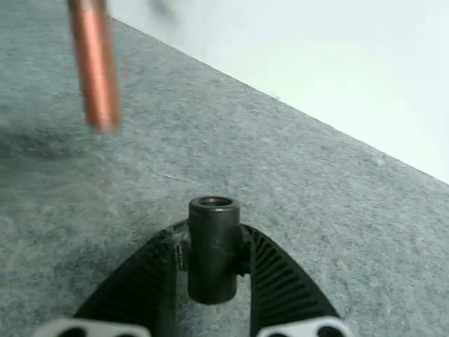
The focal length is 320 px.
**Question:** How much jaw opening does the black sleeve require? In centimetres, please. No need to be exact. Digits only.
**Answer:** 2

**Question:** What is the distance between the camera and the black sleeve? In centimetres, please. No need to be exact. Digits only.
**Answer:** 11

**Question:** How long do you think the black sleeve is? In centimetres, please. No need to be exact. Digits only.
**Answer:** 4

